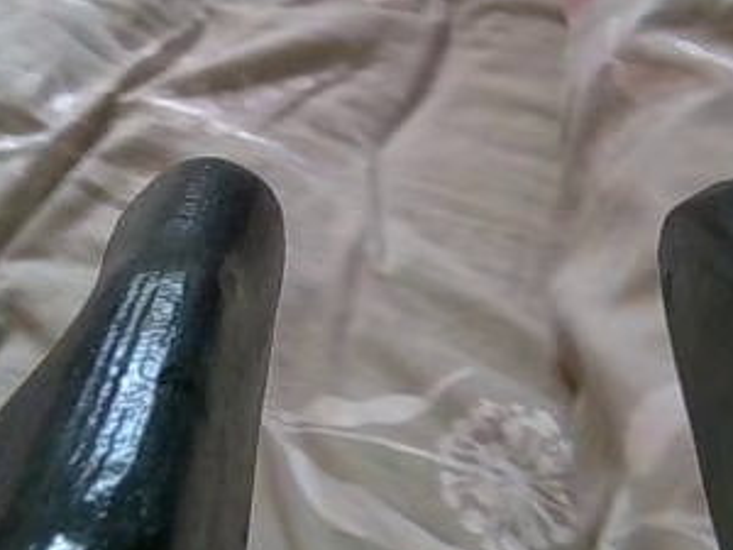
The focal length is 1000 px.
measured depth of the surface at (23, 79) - 19.7 inches
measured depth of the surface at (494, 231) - 18.0 inches
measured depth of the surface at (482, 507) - 14.7 inches
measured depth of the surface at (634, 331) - 12.9 inches
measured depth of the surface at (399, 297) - 17.1 inches
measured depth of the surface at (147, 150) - 18.9 inches
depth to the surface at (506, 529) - 14.5 inches
